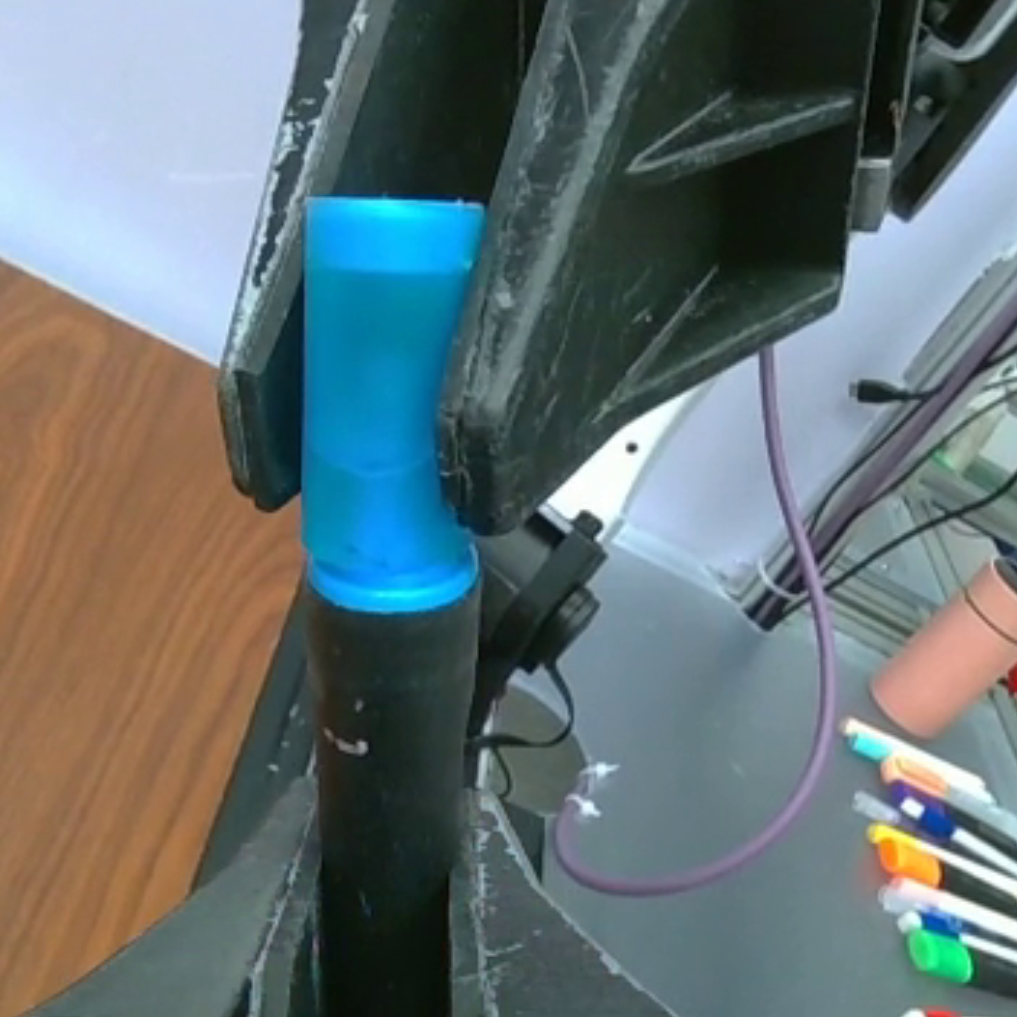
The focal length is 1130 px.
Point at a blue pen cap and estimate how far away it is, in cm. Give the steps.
Location: (395, 395)
Endpoints: (384, 613), (394, 202)
Size in the image = √((394 − 384)² + (613 − 202)²) = 411 px
Actual size ≈ 3.4 cm
Depth = focal length × actual size / size in the image = 1130 × 3.4 / 411 = 9.3 cm
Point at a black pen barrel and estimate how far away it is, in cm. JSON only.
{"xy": [395, 786], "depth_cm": 10.6}
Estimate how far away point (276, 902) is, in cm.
10.4
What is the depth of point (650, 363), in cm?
12.8
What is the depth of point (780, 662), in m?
0.83
